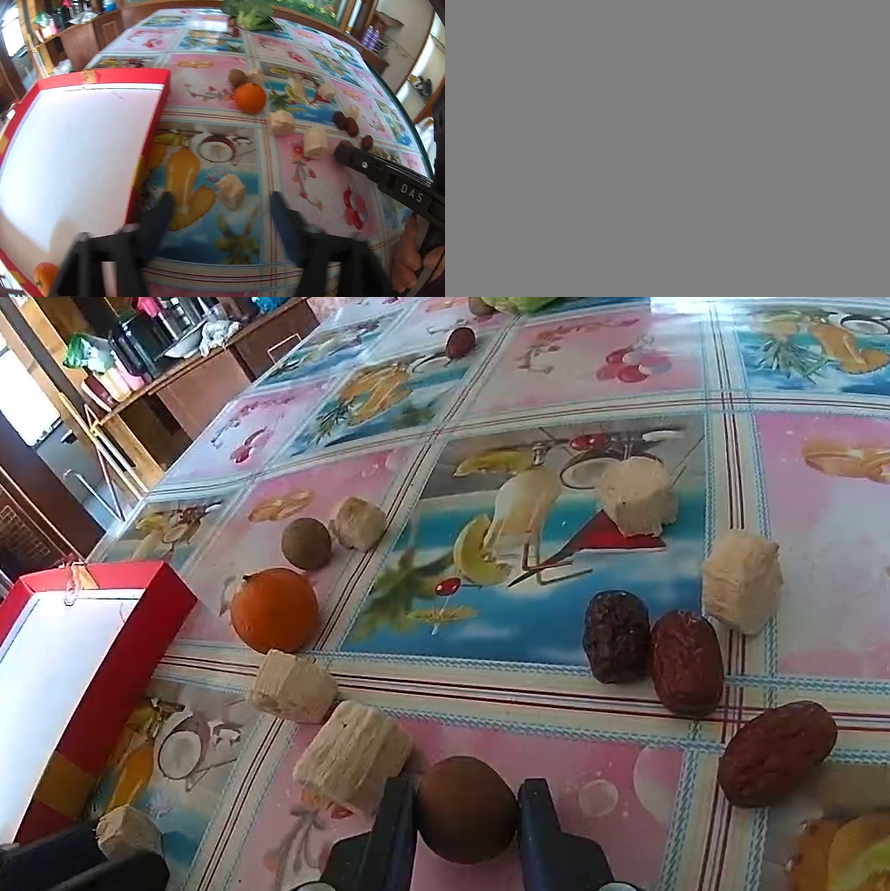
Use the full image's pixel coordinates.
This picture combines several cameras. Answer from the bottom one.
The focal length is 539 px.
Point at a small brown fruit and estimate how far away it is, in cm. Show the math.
Location: (469, 808)
Opposite edges: (466, 755), (466, 865)
Span in pixels = 865 - 755 = 110 px
True span ≈ 2.5 cm
Depth = focal length · true span / span in pixels = 539 · 2.5 / 110 = 12.2 cm
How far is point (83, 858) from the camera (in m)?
0.16
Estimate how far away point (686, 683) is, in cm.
11.9
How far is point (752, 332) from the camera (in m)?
0.23
